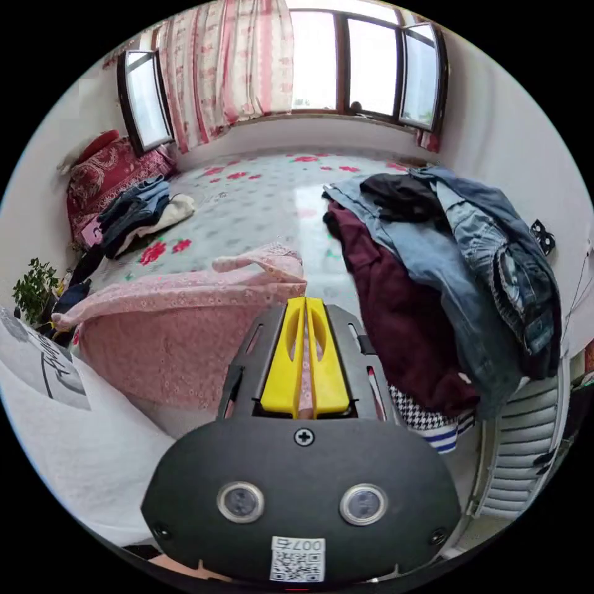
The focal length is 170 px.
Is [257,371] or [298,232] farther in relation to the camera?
[298,232]

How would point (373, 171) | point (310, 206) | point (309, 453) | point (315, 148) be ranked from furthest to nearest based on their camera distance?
point (315, 148) → point (373, 171) → point (310, 206) → point (309, 453)

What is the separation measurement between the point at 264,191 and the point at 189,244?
44.7 centimetres

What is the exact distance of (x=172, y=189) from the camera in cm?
100.5

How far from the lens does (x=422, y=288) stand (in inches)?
11.62

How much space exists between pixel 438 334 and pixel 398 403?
0.151 metres

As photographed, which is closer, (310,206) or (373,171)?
(310,206)

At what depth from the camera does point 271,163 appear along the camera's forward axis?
1046mm

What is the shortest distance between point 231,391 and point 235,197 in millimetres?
902

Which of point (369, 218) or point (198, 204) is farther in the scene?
point (198, 204)

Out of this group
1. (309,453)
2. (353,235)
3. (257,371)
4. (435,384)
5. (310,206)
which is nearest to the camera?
(309,453)

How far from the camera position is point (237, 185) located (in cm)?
82.2

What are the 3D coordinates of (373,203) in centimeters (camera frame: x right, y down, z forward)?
(27.0, -34.7, 51.7)

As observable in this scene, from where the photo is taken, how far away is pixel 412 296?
12.23 inches

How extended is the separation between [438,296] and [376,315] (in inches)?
5.20

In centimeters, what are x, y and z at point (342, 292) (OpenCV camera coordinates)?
(10.8, -2.2, 39.7)

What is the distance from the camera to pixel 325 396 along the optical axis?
61mm

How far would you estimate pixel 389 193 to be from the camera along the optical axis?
45.0cm

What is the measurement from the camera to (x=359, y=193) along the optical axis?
0.571 metres

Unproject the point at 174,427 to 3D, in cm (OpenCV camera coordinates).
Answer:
(-24.1, 24.7, 24.1)

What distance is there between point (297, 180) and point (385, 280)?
2.526ft

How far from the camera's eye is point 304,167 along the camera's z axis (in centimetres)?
93.4

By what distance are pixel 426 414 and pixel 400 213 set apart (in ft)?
1.681
